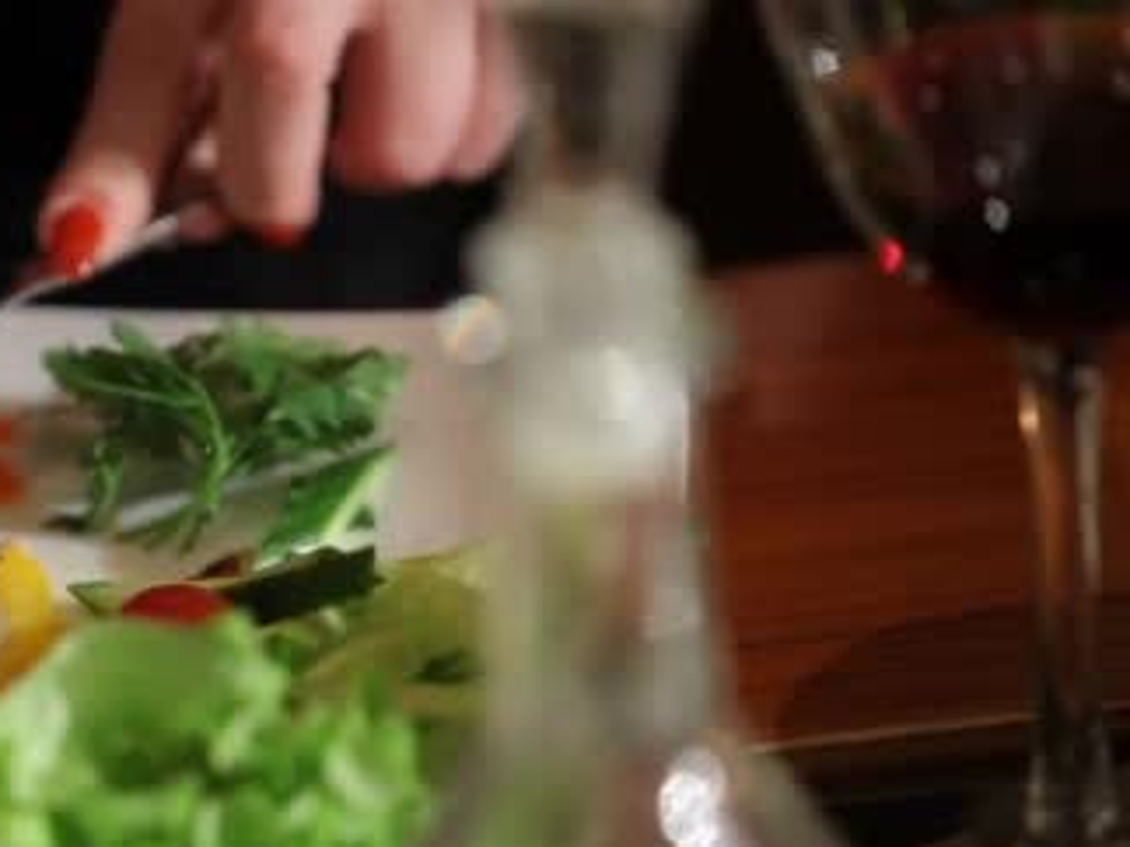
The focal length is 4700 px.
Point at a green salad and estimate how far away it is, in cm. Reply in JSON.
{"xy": [176, 771], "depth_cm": 72.3}
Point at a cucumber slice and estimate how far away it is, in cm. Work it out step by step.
Pixel: (264, 586)
Edge pixels: (75, 600), (376, 575)
Size in the image = √((376 - 75)² + (600 - 575)²) = 302 px
Physical size ≈ 5.4 cm
Distance = focal length · physical size / size in the image = 4700 · 5.4 / 302 = 84.0 cm
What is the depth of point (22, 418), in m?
0.992
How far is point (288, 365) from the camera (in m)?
0.966
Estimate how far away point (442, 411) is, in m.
0.962
